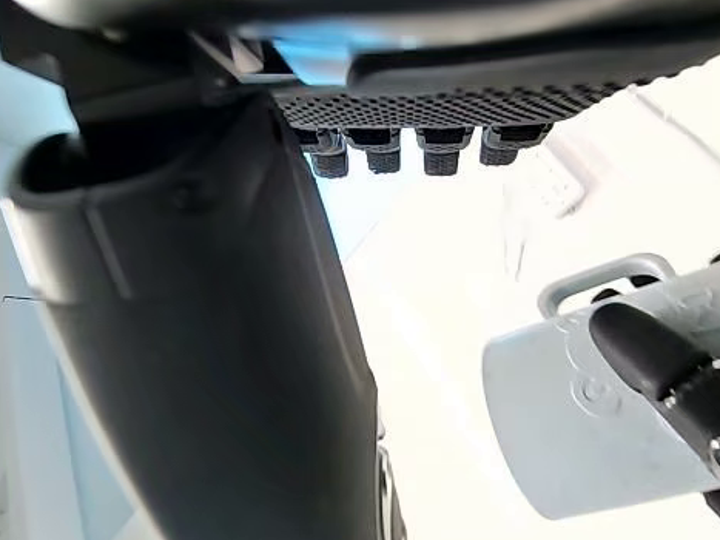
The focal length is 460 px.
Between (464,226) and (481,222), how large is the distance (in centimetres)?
3.6

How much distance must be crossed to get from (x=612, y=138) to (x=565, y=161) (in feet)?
0.255

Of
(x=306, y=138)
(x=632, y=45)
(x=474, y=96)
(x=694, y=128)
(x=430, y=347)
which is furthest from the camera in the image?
(x=430, y=347)

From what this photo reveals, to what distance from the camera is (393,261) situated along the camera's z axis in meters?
0.972

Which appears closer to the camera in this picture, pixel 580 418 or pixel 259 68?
pixel 259 68

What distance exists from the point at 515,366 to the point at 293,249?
0.120m

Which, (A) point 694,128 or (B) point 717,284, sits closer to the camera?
(B) point 717,284

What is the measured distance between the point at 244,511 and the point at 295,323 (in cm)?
2.6

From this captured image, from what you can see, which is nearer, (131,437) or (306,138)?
(131,437)

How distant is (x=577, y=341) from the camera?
14.5 cm

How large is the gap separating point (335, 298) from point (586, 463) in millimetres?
124

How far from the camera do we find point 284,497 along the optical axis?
0.063m

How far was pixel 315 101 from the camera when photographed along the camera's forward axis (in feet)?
0.241

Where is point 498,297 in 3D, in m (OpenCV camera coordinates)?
(0.236, 0.046, 0.779)

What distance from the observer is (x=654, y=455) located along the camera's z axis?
0.135 meters

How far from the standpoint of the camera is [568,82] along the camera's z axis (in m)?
0.057

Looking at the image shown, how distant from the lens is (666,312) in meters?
0.142

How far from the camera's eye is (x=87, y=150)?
50mm

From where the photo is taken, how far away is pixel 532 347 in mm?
153

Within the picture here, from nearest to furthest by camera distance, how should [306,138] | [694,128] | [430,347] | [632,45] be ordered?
[632,45] → [306,138] → [694,128] → [430,347]

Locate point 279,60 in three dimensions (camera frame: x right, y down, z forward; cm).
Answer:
(-0.9, -2.5, 5.6)

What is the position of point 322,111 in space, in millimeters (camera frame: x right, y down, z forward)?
(-6, -27, 81)

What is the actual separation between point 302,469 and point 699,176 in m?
0.734
